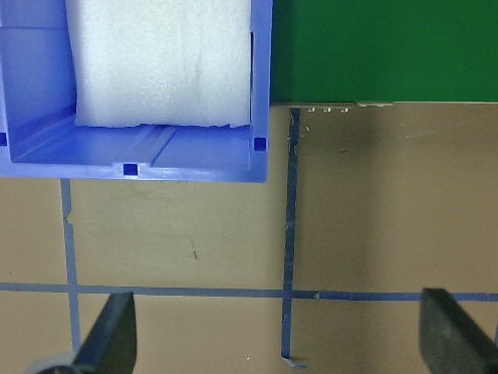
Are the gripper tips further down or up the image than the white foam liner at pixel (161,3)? Down.
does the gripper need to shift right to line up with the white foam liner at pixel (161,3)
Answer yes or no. No.
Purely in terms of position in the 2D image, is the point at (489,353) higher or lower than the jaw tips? Lower.
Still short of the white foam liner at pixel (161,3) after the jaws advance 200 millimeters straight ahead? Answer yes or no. Yes.
